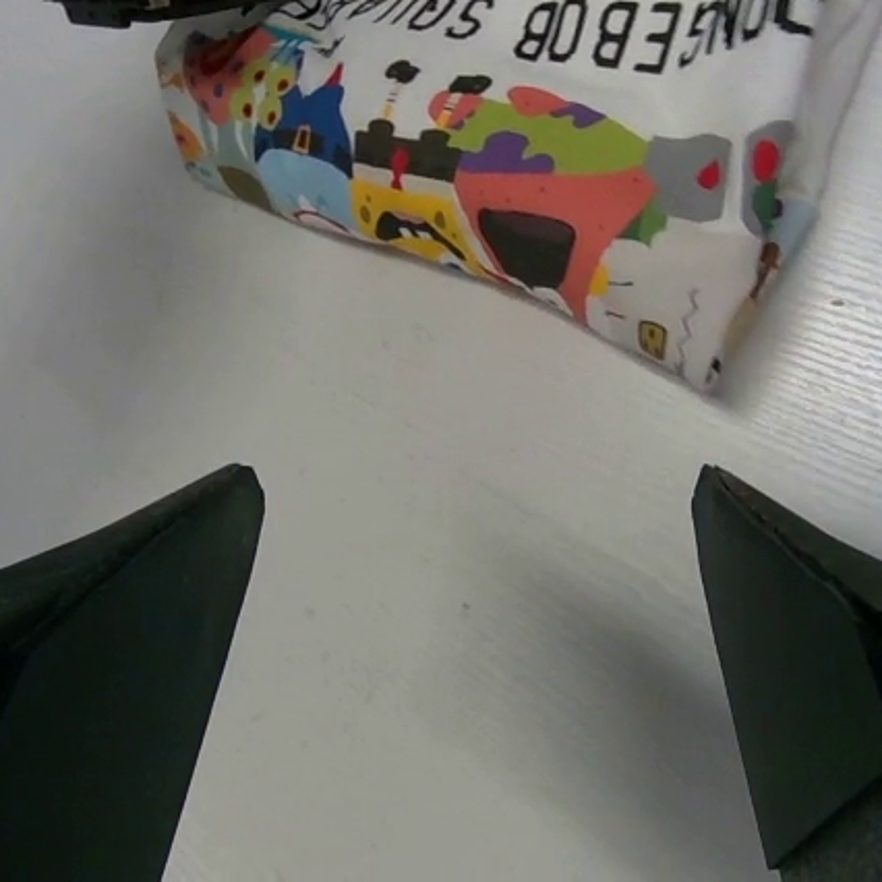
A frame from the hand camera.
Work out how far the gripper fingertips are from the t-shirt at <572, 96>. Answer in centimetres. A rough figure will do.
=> approximately 15 centimetres
